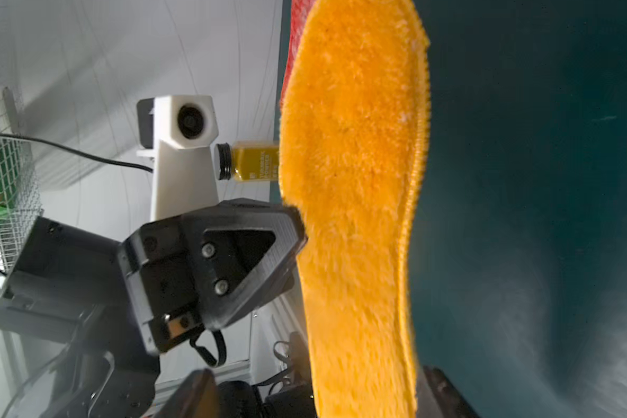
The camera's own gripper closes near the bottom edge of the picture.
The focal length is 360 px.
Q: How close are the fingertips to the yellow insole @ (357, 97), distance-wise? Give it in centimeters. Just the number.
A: 11.1
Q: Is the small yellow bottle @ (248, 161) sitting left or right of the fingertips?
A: left
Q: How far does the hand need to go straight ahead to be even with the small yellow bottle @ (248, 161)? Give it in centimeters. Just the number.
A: 33.0
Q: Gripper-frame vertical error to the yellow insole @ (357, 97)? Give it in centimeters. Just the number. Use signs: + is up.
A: 5.4
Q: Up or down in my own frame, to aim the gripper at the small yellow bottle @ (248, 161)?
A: down
